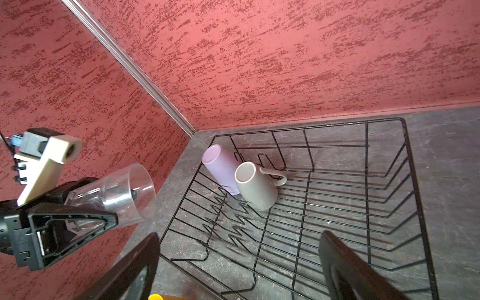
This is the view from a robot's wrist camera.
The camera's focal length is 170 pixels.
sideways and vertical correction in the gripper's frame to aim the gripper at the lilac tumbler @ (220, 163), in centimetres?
Left: 4.4cm, down: 13.2cm
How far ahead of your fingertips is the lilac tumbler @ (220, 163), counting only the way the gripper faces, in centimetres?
Around 29.4cm
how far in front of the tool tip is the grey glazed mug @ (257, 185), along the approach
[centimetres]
Around 22.4cm
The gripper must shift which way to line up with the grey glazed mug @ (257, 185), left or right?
Right
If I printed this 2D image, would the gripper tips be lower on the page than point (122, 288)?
No
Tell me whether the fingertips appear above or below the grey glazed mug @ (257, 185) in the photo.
Below
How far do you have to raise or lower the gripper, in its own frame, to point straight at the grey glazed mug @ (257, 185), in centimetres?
Down: 14.1cm
